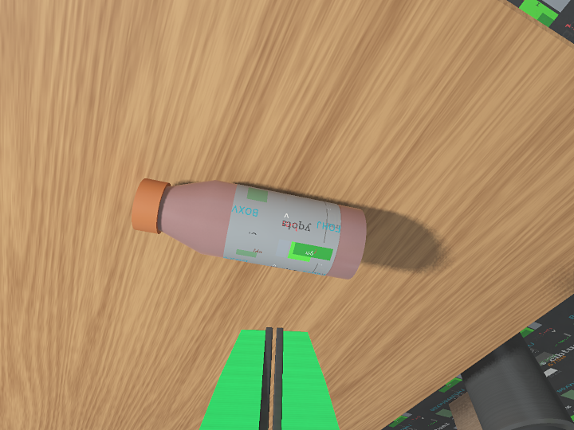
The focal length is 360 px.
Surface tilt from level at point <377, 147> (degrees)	0
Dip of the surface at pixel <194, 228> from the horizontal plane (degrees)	25
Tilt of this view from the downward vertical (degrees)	37
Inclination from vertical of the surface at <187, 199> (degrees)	26
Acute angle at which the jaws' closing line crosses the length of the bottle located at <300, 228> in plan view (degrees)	11
